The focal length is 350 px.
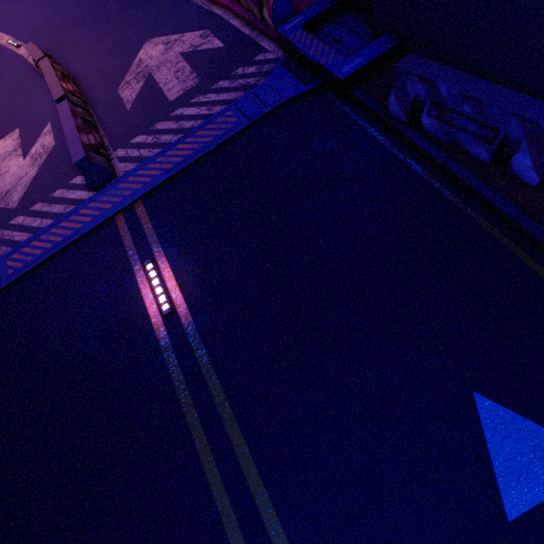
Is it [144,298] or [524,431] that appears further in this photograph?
[144,298]

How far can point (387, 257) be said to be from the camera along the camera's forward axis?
208 inches

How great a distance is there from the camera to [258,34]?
27.2ft

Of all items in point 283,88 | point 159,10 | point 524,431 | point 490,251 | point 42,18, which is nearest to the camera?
point 524,431

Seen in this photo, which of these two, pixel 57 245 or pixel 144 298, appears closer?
pixel 144 298

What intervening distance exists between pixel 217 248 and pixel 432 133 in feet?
12.9

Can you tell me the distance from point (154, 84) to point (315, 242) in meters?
6.56

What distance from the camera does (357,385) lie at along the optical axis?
4739 millimetres

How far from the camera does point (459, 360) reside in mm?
4555

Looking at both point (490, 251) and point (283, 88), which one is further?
point (283, 88)

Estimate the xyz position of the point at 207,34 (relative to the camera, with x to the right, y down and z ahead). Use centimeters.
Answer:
(-175, -643, 892)

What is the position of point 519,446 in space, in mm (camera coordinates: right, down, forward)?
(2616, 1832, 4118)

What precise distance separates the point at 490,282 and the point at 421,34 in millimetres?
4294

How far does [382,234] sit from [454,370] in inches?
80.7

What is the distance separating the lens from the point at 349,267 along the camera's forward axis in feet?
17.6

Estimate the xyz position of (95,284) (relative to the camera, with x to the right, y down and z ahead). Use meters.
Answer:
(-3.39, 0.22, 6.56)

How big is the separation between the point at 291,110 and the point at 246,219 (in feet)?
8.56

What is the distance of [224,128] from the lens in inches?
283

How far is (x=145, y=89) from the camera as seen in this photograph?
8.69 meters

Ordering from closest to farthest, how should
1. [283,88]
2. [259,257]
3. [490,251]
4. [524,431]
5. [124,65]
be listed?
[524,431]
[490,251]
[259,257]
[283,88]
[124,65]

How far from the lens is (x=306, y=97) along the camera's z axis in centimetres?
699

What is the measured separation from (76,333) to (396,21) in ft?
26.3

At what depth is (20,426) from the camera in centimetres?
581
